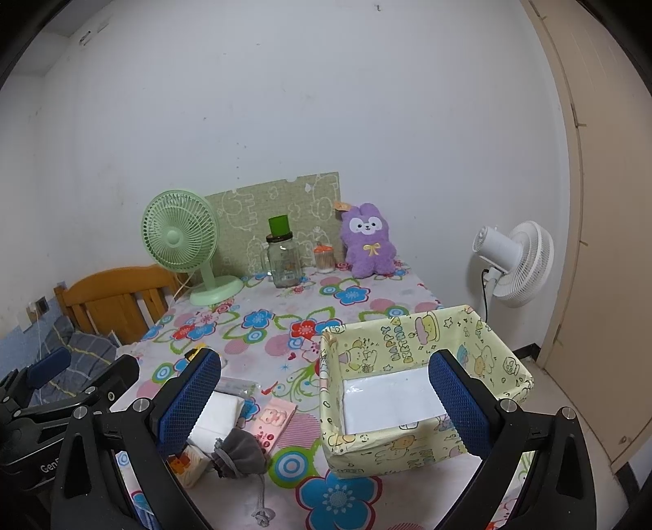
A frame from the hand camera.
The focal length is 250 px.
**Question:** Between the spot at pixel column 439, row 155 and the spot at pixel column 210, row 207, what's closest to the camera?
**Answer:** spot at pixel column 210, row 207

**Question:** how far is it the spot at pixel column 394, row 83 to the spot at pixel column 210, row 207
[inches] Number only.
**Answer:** 25.6

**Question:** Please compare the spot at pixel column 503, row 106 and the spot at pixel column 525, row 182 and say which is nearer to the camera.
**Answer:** spot at pixel column 503, row 106

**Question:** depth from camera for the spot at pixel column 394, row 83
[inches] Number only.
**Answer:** 22.7

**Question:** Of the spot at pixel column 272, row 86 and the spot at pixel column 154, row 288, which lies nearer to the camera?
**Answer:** spot at pixel column 272, row 86

